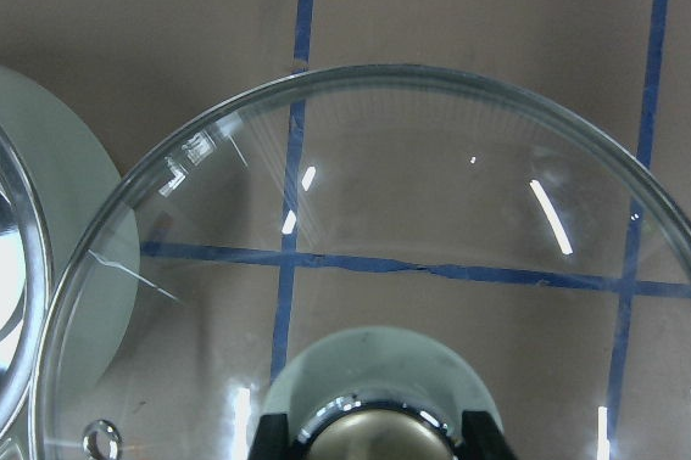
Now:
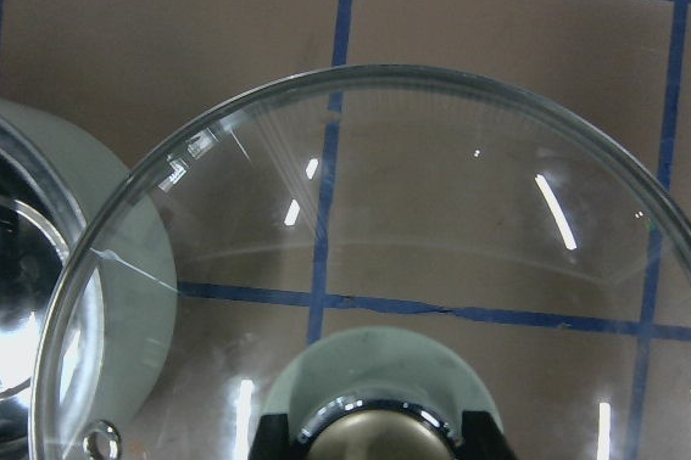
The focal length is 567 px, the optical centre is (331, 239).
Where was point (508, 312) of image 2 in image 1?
[484, 269]
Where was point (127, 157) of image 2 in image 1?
[86, 112]
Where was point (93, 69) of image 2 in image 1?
[48, 20]
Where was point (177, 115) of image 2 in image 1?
[137, 67]
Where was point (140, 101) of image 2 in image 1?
[98, 53]
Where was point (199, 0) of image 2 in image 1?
out of view
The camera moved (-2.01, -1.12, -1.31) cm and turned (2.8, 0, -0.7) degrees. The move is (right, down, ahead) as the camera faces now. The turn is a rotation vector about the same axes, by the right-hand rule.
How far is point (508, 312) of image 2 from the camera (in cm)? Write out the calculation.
Same point in image 1: (484, 269)
Lens distortion: small
Without the rotation = (484, 269) rotated by (-2.8, 0, 0.7) degrees = (484, 299)
Shift in x = 484 − 508 = -24 px
Pixels from centre = 484 − 331 = 153 px
Depth = (focal length × move right − pixels from centre × move ahead) ÷ shift = (567 × (-2.01) − 153 × (-1.31)) ÷ (-24) = (-1139.67 − (-200.43)) ÷ (-24) = -939.24 ÷ (-24) = 39.1 cm
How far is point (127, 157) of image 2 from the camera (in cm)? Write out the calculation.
Same point in image 1: (86, 112)
Lens distortion: small
Without the rotation = (86, 112) rotated by (-2.8, 0, 0.7) degrees = (90, 138)
Shift in x = 90 − 127 = -37 px
Pixels from centre = 90 − 331 = -241 px
Depth = (focal length × move right − pixels from centre × move ahead) ÷ shift = (567 × (-2.01) − (-241) × (-1.31)) ÷ (-37) = (-1139.67 − 315.71) ÷ (-37) = -1455.38 ÷ (-37) = 39.3 cm
